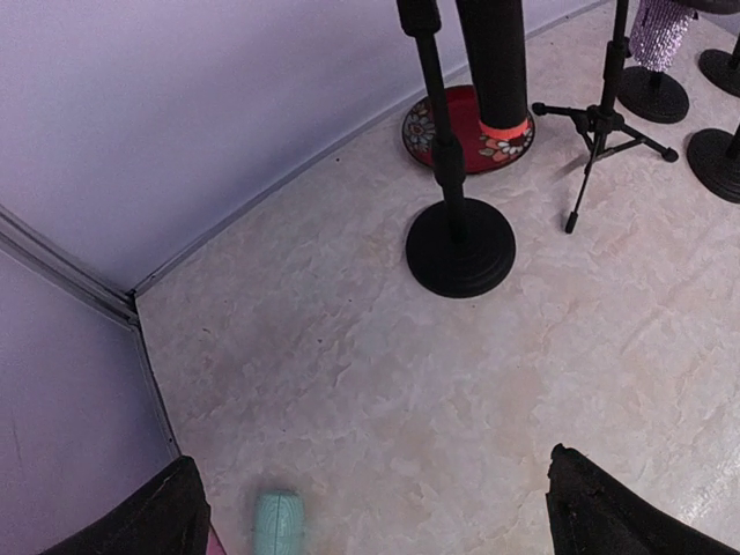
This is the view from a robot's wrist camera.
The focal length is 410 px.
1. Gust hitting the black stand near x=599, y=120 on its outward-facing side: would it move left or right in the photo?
Left
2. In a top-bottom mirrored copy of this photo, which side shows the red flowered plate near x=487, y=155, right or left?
Right
